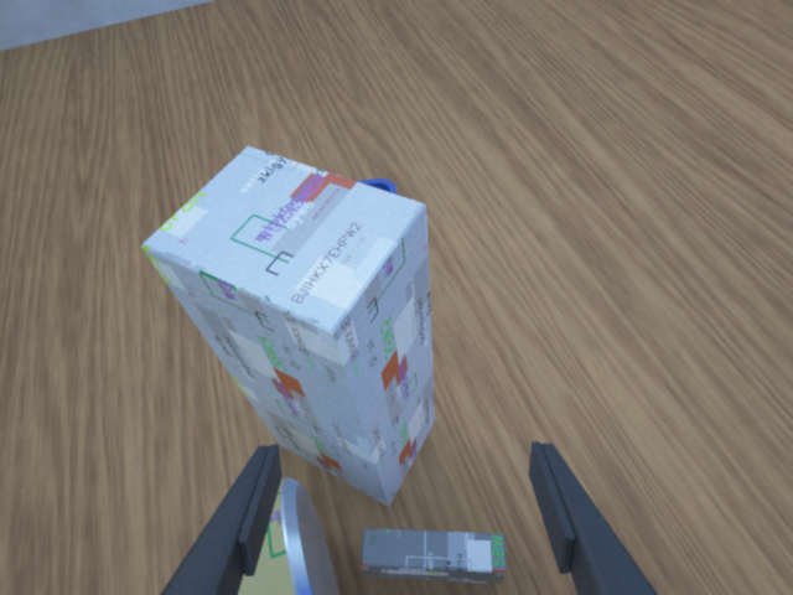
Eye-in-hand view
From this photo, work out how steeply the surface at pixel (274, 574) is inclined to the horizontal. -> 7 degrees
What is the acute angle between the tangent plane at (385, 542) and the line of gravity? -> 90 degrees
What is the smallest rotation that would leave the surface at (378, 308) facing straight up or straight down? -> 90 degrees
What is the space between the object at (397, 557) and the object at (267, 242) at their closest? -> 1.8 centimetres
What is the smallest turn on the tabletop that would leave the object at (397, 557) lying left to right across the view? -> 3 degrees
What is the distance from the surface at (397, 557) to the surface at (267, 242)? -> 16.0 centimetres
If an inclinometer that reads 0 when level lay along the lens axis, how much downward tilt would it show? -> 53 degrees
